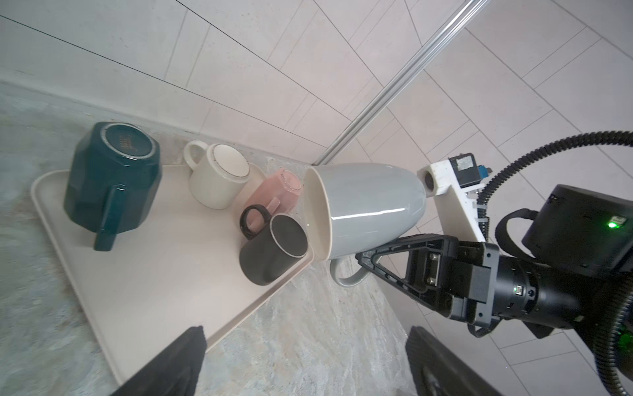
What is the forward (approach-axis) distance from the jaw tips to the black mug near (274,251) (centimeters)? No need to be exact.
Around 21 centimeters.
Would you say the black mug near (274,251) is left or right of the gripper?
Left.
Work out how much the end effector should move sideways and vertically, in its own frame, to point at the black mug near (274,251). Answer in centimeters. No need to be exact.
5 centimeters left; 12 centimeters down.
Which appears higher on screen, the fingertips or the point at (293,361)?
The fingertips.
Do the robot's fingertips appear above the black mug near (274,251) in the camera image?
No.
